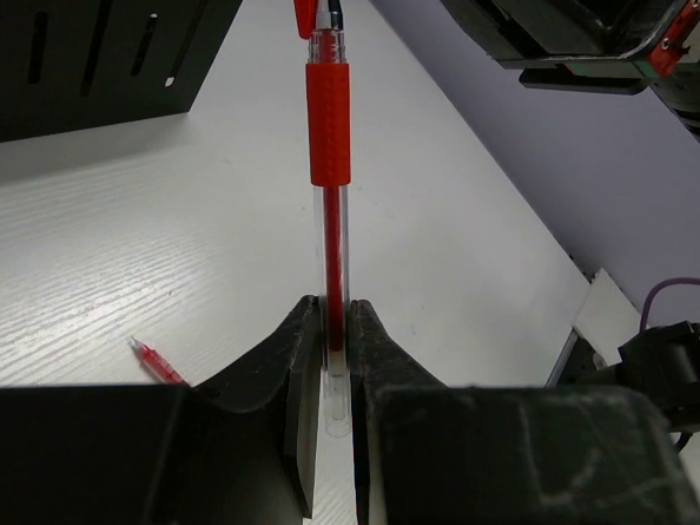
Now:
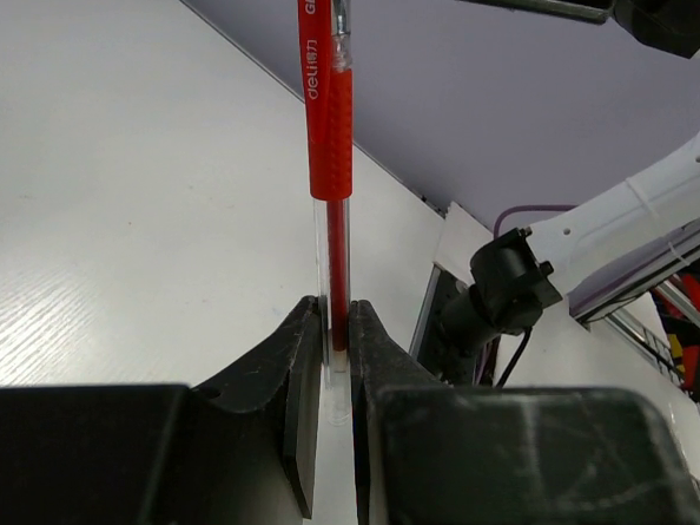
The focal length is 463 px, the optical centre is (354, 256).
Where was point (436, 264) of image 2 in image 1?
[575, 329]
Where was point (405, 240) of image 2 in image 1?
[548, 295]
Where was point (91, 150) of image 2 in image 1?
[284, 136]
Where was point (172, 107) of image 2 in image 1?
[357, 113]
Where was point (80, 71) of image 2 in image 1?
[289, 65]
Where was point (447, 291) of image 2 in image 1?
[582, 362]
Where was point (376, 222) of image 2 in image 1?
[522, 269]
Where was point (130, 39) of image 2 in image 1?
hidden
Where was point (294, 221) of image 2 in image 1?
[445, 246]
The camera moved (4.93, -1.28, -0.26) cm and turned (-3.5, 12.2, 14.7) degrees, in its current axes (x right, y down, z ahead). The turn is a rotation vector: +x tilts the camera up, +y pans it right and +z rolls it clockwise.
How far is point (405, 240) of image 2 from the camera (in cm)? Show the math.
In image 1: (548, 295)
Lens distortion: small
With the camera's turn undone = (548, 295) rotated by (3.5, -12.2, -14.7) degrees = (441, 230)
Parallax in x = 441 − 405 = 36 px
Pixels from centre = 441 − 354 = 87 px
Depth = (focal length × move right − pixels from centre × move ahead) / parallax = (463 × 4.93 − 87 × (-0.26)) / 36 = (2282.59 − (-22.62)) / 36 = 2305.21 / 36 = 64.0 cm
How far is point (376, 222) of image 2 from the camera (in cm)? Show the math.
In image 1: (522, 269)
Lens distortion: small
With the camera's turn undone = (522, 269) rotated by (3.5, -12.2, -14.7) degrees = (413, 212)
Parallax in x = 413 − 376 = 37 px
Pixels from centre = 413 − 354 = 59 px
Depth = (focal length × move right − pixels from centre × move ahead) / parallax = (463 × 4.93 − 59 × (-0.26)) / 37 = (2282.59 − (-15.34)) / 37 = 2297.93 / 37 = 62.1 cm
